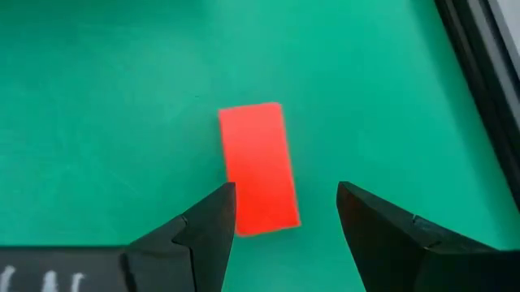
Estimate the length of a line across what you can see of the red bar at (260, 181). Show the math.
Physical size ≈ 5.7 cm
Endpoints: (248, 105), (269, 231)
Apparent size = √((269 − 248)² + (231 − 105)²) = 128 px
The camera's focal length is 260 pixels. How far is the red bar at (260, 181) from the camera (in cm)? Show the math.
Distance from the camera = focal length × physical size / apparent size = 260 × 5.7 / 128 = 11.6 cm
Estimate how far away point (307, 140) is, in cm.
13.4
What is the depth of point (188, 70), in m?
0.131
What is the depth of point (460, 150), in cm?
14.4
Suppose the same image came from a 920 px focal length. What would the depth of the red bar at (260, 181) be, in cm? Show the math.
Distance from the camera = focal length × physical size / apparent size = 920 × 5.7 / 128 = 41.0 cm
